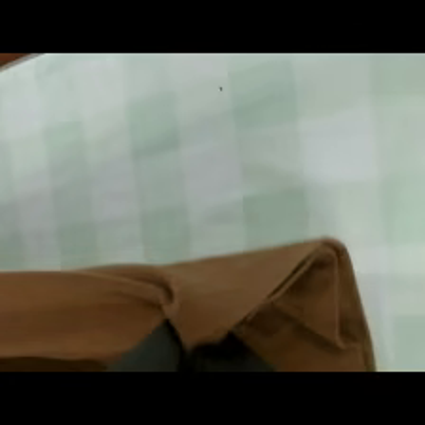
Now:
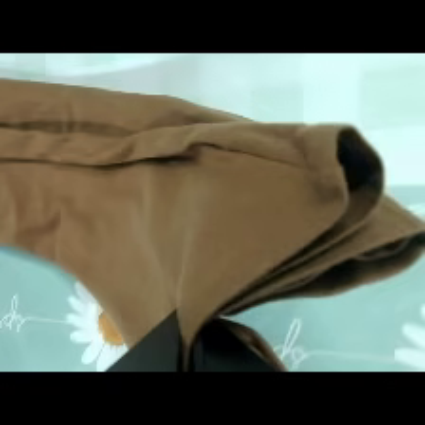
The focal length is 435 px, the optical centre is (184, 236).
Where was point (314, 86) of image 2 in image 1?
out of view
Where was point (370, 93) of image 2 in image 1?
out of view
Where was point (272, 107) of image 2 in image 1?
out of view
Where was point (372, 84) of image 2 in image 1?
out of view
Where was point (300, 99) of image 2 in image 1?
out of view
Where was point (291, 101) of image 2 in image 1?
out of view
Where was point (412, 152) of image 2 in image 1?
out of view
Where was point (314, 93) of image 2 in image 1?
out of view
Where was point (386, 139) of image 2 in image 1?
out of view
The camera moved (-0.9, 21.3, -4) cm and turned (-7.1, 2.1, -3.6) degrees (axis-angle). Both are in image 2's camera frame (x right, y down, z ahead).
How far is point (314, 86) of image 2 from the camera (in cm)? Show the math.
Match in image 1: out of view, so can't triangulate
Estimated depth ≈ 31.6 cm
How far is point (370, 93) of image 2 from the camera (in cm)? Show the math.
Match in image 1: out of view, so can't triangulate
Estimated depth ≈ 30.1 cm
